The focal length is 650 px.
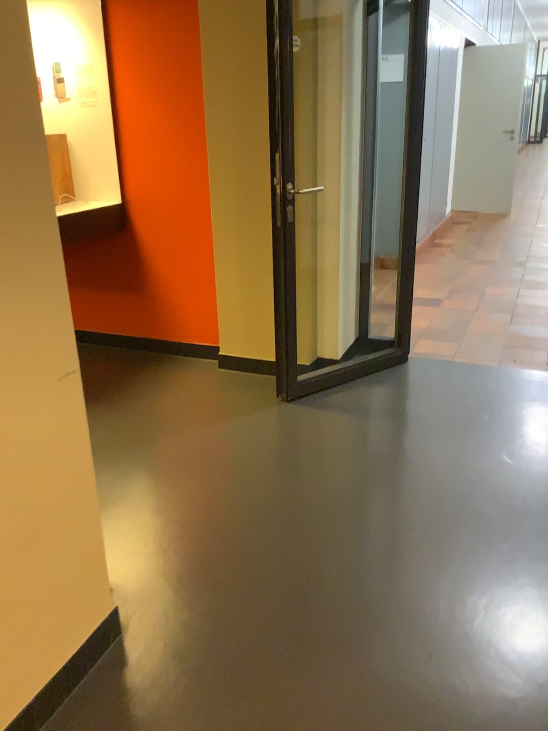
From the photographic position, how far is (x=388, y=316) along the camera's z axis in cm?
466

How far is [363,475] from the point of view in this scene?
2630 millimetres

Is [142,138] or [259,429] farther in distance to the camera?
[142,138]

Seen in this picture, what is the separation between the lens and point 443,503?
7.99 feet

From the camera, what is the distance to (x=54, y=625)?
1.60 metres

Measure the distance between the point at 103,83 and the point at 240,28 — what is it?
0.94 meters

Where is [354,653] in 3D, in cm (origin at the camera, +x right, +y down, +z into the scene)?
(22, 78, 176)

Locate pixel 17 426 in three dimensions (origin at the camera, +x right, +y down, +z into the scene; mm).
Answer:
(-552, 131, 1402)

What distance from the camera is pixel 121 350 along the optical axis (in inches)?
160

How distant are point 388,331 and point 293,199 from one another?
5.42 feet

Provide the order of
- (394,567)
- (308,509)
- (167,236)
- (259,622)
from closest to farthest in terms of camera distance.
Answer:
(259,622), (394,567), (308,509), (167,236)

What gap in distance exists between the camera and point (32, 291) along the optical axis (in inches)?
54.8

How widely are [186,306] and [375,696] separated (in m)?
2.66

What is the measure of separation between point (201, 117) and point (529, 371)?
7.39 ft

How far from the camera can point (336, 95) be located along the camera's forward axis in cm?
314

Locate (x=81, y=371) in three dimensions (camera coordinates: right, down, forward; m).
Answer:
(-1.10, 0.03, 3.74)

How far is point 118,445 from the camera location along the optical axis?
2920 mm

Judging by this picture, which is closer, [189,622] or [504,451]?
[189,622]

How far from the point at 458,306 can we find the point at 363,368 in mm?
1509

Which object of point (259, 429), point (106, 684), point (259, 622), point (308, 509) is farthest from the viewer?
point (259, 429)

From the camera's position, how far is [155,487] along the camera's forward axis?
2.58 m

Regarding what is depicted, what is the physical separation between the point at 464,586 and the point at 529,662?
1.03 feet

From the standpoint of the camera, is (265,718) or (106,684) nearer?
(265,718)
